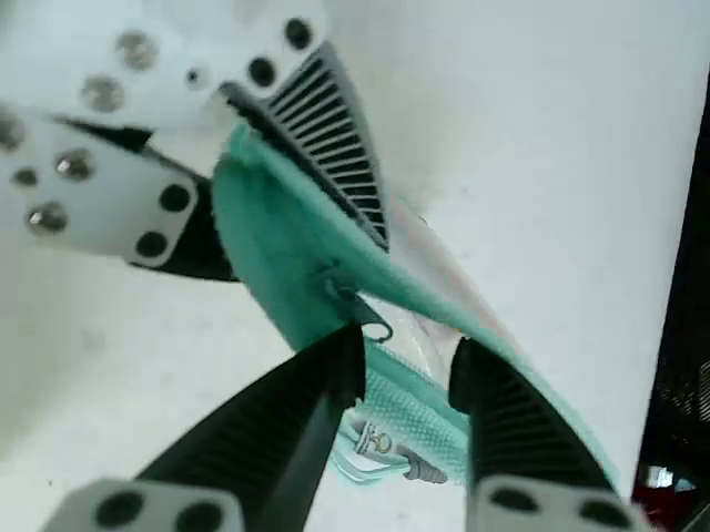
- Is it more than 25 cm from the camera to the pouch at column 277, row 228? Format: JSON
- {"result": false}
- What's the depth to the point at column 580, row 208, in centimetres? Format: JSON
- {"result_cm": 35.8}
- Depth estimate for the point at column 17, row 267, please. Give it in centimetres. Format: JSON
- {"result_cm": 22.9}
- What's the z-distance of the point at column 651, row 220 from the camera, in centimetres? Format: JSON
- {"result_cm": 39.0}
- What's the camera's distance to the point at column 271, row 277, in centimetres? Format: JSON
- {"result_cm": 13.8}
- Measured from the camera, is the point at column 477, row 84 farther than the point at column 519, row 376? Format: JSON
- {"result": true}
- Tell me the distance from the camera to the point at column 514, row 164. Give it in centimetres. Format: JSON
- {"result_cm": 32.6}
